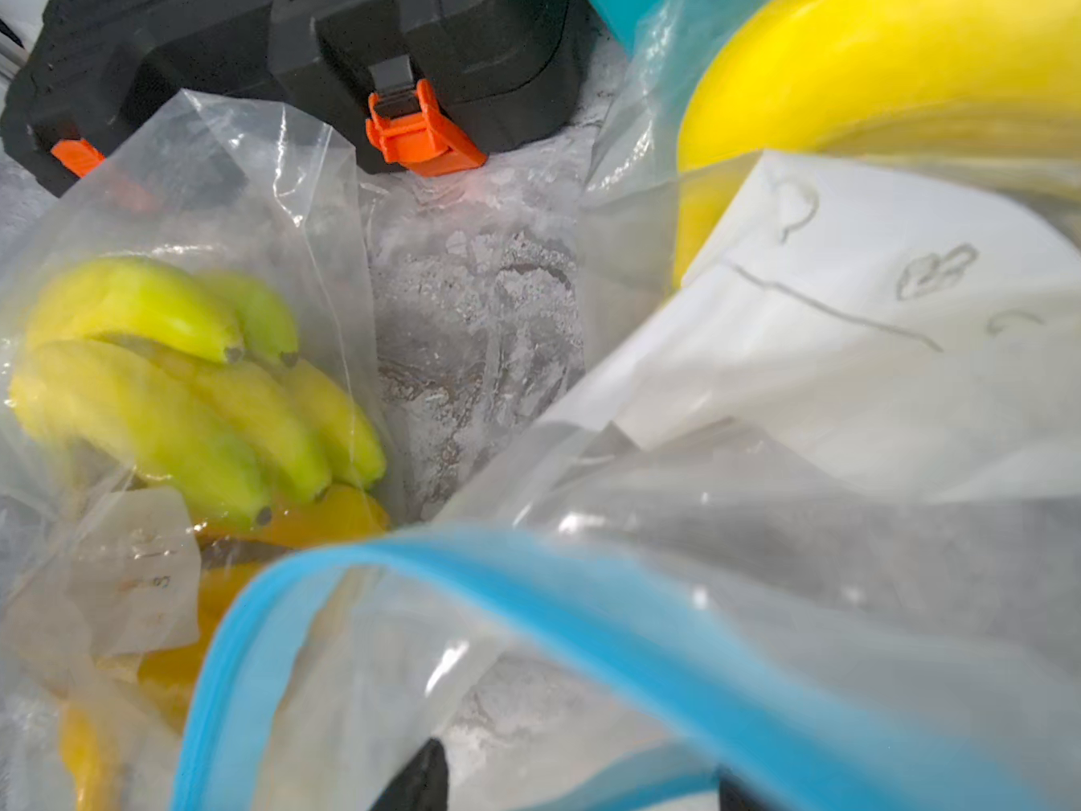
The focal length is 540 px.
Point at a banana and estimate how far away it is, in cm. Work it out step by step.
Pixel: (114, 296)
Edges: (37, 298), (234, 314)
Size in pixels = √((234 - 37)² + (314 - 298)²) = 198 px
Real size ≈ 8.5 cm
Distance from the camera = focal length × real size / size in pixels = 540 × 8.5 / 198 = 23.2 cm
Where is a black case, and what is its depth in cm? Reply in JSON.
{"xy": [313, 48], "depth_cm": 23.0}
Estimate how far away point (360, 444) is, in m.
0.236
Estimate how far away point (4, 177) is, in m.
0.510
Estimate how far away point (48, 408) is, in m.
0.208
